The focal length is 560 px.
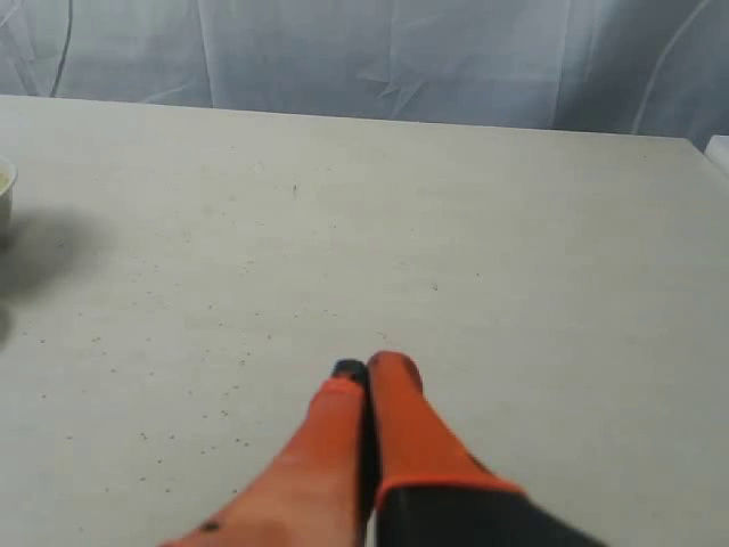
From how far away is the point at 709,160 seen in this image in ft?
2.079

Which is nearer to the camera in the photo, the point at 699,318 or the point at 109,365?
the point at 109,365

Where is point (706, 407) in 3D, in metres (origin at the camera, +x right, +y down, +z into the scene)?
(0.207, 0.095, 0.341)

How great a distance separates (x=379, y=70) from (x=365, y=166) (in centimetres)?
24.6

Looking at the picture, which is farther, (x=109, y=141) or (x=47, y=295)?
(x=109, y=141)

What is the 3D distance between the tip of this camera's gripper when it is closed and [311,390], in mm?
220

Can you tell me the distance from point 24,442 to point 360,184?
0.343 meters

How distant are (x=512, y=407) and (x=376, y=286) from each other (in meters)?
0.131

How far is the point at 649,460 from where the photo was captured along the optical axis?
12.13 inches

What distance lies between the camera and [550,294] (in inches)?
16.53

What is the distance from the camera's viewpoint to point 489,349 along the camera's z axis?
0.370 meters

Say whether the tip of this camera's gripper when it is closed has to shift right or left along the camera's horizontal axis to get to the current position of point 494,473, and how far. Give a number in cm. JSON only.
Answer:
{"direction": "right", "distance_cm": 6.7}

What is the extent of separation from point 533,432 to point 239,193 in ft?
1.062

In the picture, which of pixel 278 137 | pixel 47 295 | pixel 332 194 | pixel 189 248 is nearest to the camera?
pixel 47 295

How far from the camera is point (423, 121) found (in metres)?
0.797

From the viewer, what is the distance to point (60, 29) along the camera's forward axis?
74.5 cm

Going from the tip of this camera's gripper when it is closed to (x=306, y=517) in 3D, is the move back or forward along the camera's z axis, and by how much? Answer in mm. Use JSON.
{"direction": "back", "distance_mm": 55}

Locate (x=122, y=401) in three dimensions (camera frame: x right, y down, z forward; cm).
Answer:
(-13.5, 8.5, 31.9)

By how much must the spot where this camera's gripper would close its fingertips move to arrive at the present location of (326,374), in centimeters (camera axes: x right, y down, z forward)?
(-2.4, 4.2, 22.3)

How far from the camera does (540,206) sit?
0.526 meters

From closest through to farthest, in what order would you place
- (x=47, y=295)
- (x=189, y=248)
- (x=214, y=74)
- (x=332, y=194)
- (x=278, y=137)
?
(x=47, y=295), (x=189, y=248), (x=332, y=194), (x=278, y=137), (x=214, y=74)

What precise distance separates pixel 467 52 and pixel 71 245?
534 mm

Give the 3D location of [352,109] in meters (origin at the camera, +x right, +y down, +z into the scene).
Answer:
(-0.015, -0.197, 0.790)

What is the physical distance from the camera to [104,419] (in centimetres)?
30.8

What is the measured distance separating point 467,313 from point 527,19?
1.544ft

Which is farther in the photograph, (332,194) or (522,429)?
(332,194)

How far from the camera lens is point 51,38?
753 mm
